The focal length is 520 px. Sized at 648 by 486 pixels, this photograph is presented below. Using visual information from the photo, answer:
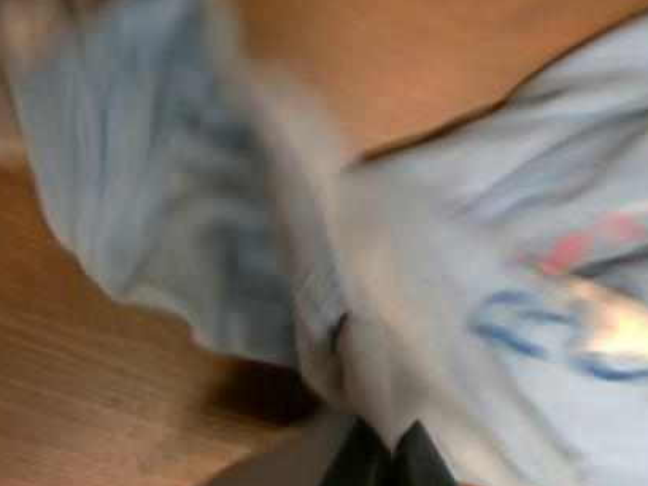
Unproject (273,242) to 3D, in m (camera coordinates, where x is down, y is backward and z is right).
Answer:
(0.000, -0.202, -0.018)

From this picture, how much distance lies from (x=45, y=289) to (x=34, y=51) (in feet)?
0.27

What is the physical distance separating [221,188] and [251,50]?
0.168ft

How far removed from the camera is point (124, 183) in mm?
192

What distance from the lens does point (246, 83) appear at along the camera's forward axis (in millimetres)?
195

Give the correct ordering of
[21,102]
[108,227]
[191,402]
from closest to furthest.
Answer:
1. [21,102]
2. [108,227]
3. [191,402]

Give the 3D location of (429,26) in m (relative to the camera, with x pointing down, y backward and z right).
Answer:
(-0.085, -0.200, 0.042)

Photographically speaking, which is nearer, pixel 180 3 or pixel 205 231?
pixel 180 3

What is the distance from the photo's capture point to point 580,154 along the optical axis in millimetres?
213

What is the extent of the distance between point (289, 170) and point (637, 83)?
0.16 metres

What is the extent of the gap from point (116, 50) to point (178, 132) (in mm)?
32

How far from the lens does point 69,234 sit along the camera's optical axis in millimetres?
193

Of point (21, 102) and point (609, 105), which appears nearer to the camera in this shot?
point (21, 102)

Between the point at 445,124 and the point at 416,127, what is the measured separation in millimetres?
12

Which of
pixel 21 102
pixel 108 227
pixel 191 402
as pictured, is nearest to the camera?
pixel 21 102

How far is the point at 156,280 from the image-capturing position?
7.96 inches

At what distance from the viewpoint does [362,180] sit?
206mm

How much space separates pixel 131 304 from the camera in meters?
0.20

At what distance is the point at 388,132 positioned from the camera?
8.08 inches

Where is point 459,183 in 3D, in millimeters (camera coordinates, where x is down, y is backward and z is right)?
(-25, -209, 57)

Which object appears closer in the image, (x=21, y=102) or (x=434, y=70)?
(x=21, y=102)

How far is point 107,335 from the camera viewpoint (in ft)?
0.67

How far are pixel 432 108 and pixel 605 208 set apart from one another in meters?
0.09
